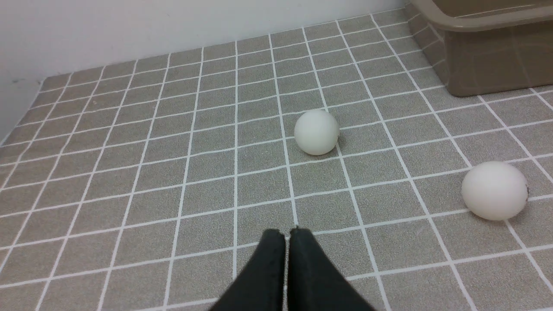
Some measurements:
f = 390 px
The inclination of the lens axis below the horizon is 41 deg.
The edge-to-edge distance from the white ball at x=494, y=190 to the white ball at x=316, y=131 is 0.108 m.
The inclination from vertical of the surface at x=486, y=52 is 13 deg.
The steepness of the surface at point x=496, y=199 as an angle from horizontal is 74 deg.
